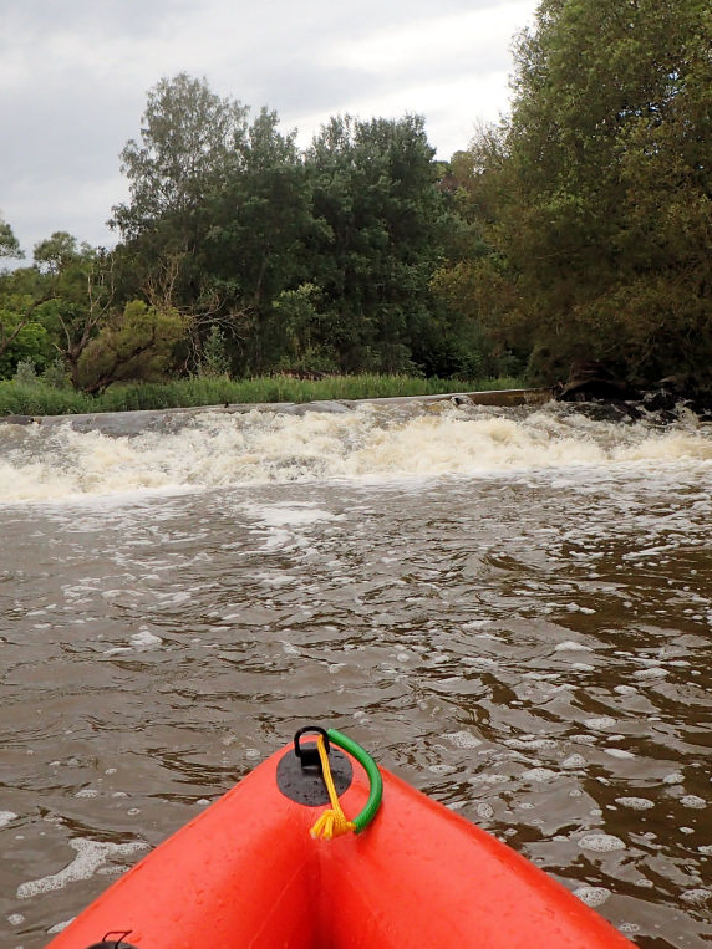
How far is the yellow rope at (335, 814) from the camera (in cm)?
155.1
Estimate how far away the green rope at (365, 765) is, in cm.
164.5
